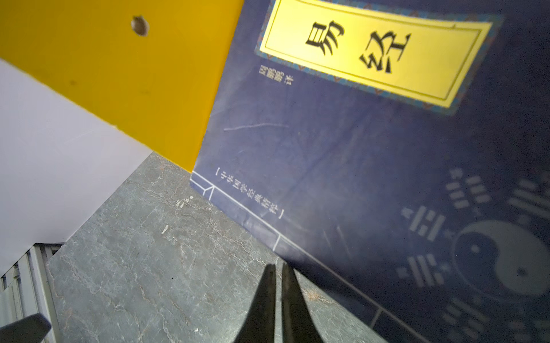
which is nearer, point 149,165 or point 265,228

point 265,228

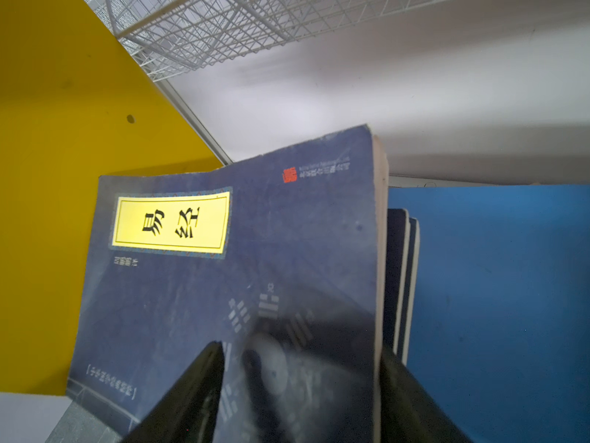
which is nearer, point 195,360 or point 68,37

point 195,360

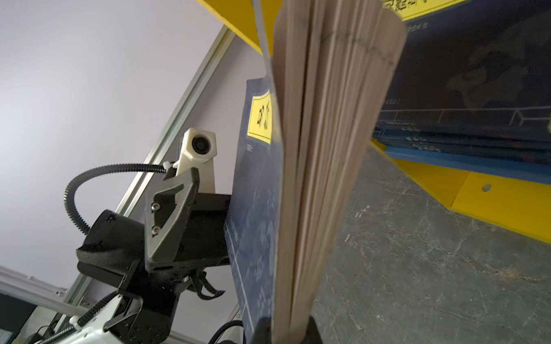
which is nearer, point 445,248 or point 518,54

point 518,54

